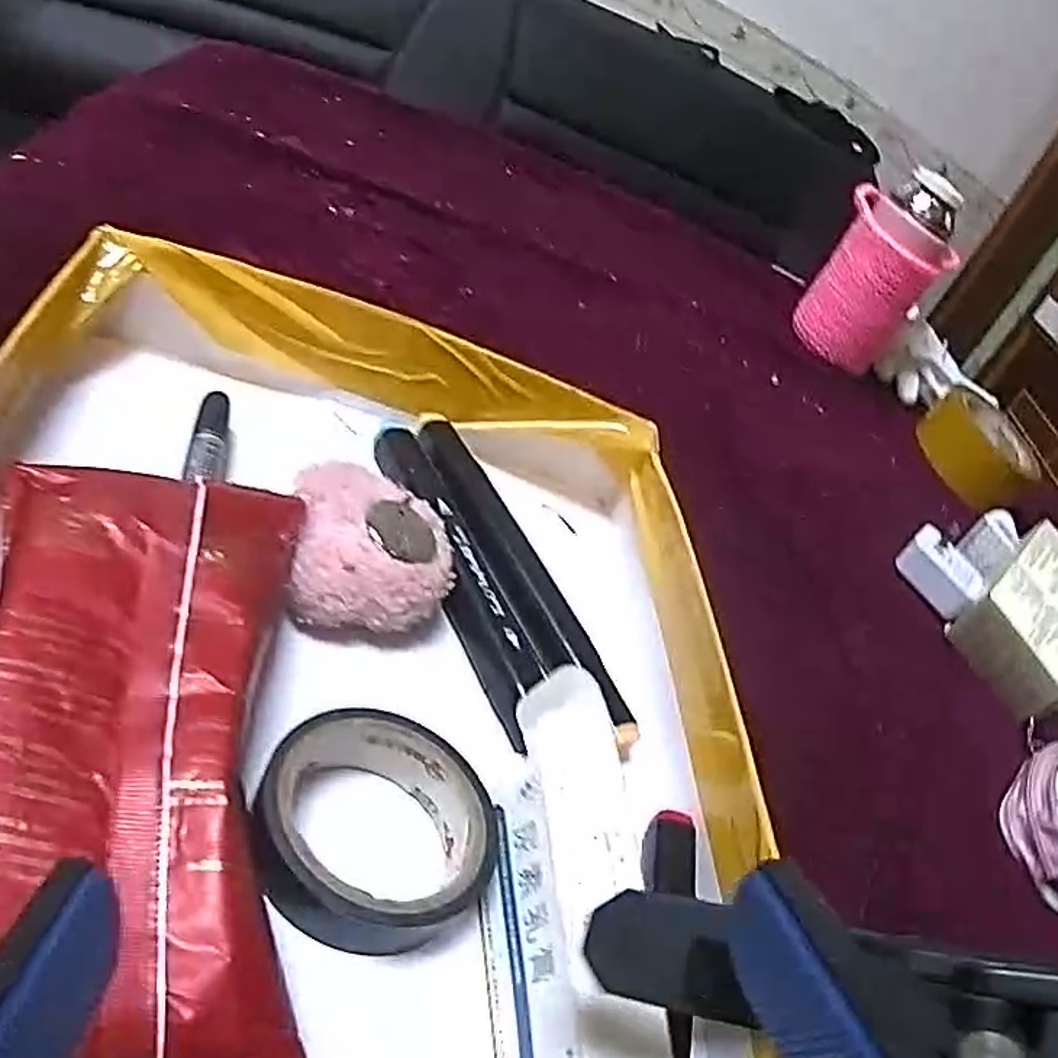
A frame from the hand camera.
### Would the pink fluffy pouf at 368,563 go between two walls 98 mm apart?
yes

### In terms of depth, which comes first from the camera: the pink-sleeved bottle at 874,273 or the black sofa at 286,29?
pink-sleeved bottle

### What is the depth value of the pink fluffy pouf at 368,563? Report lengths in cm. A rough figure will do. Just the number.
25

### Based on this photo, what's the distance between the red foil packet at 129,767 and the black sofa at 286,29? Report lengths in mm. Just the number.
1495

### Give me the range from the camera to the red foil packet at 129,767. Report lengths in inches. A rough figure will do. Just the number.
7

